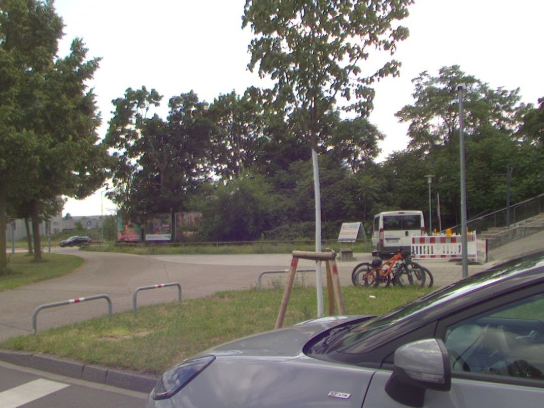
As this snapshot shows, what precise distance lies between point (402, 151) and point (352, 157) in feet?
16.1

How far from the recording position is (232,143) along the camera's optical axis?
69.0 meters

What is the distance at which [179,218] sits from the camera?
49945 millimetres

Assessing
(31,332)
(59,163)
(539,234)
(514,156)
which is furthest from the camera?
(514,156)

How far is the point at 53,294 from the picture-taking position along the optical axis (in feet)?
41.3

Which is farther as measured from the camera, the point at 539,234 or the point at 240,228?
the point at 240,228

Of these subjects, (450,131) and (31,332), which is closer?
(31,332)

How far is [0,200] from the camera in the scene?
19717 mm

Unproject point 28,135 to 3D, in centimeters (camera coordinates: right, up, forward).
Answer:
(-820, 221, 1645)

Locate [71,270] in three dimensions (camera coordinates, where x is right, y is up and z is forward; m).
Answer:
(-8.63, -2.76, 20.85)

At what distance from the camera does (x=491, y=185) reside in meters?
42.4

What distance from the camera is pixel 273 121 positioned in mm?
6192

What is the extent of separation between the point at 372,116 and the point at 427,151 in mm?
49660

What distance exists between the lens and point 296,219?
46.1 m

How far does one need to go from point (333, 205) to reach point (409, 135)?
494 inches

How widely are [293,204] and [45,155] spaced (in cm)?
3056

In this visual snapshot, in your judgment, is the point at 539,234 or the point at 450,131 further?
the point at 450,131

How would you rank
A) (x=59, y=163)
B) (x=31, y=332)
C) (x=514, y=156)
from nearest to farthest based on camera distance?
1. (x=31, y=332)
2. (x=59, y=163)
3. (x=514, y=156)

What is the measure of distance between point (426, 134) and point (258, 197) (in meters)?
17.0

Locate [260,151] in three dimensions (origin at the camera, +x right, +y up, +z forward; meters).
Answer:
(-1.64, 6.71, 67.46)

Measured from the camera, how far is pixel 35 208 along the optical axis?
91.8ft

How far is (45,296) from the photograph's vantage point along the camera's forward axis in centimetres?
1227

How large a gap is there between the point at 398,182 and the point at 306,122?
136 feet
